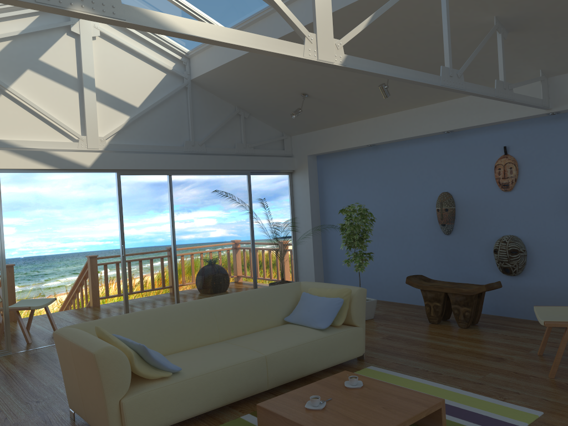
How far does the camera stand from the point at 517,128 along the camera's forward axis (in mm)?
5424

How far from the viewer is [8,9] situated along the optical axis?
5.43m

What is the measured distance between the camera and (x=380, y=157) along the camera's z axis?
6.89 m

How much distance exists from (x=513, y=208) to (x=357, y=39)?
8.35ft

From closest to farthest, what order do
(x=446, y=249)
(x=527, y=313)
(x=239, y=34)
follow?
(x=239, y=34)
(x=527, y=313)
(x=446, y=249)

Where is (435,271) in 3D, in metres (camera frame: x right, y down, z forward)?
(1.94, 0.75, 6.31)

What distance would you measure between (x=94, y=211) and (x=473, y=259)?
9.41 m

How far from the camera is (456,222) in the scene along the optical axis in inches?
238

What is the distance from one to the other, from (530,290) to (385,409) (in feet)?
11.1

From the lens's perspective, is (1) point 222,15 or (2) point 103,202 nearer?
(1) point 222,15

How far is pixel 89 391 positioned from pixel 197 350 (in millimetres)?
887

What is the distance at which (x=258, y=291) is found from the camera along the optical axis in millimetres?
4569

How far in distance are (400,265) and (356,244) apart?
128 centimetres

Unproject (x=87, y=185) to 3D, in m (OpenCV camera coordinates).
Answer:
(-4.85, -0.68, 12.13)

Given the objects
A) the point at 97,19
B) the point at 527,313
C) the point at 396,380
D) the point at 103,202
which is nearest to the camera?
the point at 97,19

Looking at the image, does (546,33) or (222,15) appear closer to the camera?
(546,33)

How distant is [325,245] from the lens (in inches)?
308

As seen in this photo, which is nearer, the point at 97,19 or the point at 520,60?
the point at 97,19

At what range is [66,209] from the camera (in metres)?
11.9

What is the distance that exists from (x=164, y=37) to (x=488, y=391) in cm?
559

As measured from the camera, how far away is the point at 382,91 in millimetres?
5397

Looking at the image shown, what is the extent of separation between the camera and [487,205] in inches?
226

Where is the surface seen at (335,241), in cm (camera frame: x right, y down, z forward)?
(80, 43, 763)
